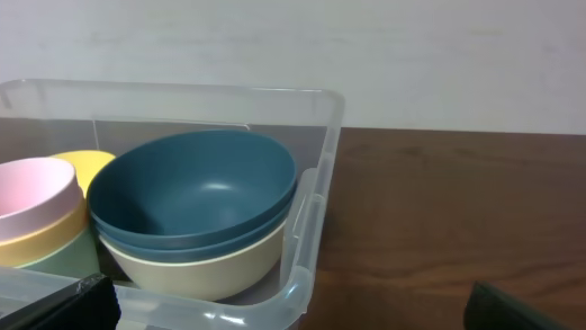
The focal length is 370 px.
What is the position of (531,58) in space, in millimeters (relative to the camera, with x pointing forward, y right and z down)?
(553, 357, -160)

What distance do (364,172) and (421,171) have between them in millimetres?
76

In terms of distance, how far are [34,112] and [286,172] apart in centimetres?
32.0

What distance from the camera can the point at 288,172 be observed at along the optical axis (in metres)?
0.31

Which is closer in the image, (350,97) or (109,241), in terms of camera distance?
(109,241)

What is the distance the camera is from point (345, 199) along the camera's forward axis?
1.426 feet

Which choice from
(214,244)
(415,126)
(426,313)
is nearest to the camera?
(214,244)

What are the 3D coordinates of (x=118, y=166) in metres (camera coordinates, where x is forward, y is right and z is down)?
(0.311, -0.150, 0.001)

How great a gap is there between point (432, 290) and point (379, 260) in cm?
5.3

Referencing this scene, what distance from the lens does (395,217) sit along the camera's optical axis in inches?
15.85

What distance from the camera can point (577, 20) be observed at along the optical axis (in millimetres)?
527

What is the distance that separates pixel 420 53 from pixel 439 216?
0.28 meters

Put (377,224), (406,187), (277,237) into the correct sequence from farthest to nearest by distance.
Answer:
(406,187)
(377,224)
(277,237)

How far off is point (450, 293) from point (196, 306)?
0.24 metres

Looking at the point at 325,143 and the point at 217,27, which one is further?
the point at 217,27

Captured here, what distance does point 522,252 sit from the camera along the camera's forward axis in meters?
0.35

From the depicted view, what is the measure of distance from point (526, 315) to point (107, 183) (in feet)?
0.98

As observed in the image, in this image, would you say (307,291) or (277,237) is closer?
(307,291)

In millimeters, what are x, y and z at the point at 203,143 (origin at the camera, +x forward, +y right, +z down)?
(354, -88, -21)

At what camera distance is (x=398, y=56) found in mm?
562

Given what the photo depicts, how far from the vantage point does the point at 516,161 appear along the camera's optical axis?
51.4 centimetres

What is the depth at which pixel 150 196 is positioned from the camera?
33.9 cm

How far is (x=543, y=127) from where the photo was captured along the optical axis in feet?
1.96
